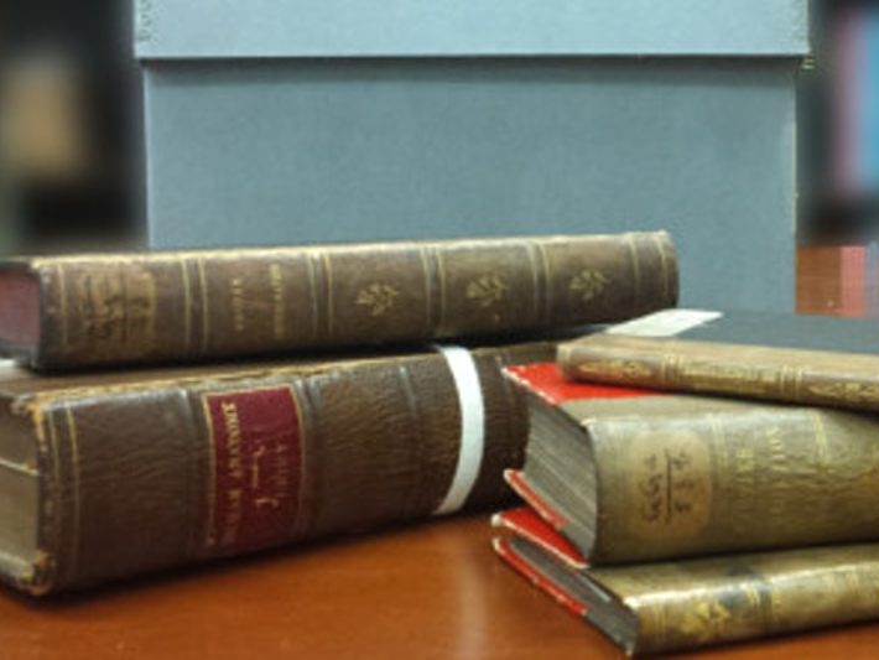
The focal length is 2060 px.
Question: the dark red spine label at column 254, row 467, width
(in millimetres)
Answer: 30 millimetres

Question: What's the end-to-end length of the dark red spine label at column 254, row 467? (in millimetres)
Answer: 55 millimetres

